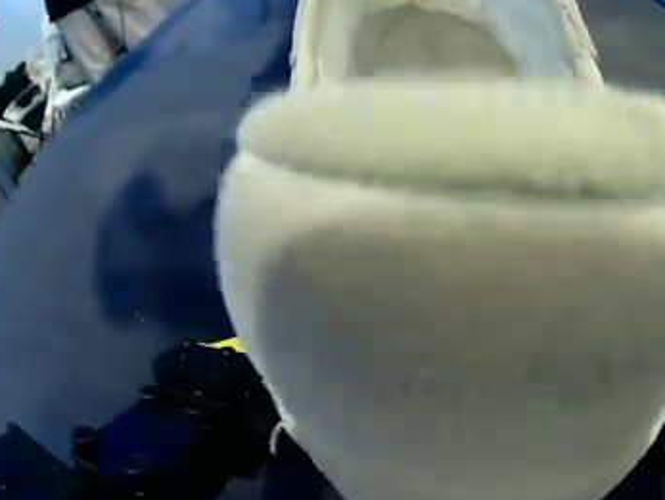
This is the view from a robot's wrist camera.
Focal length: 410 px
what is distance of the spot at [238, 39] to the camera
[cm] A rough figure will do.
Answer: Looks like 35 centimeters.
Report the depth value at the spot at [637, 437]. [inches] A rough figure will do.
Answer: That's 2 inches.
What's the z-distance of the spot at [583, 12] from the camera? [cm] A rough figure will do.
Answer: Approximately 26 centimeters.
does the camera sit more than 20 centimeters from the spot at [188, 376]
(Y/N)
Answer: N
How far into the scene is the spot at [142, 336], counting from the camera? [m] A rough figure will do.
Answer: It's 0.17 meters away.
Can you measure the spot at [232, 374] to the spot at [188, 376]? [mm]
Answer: 11 millimeters
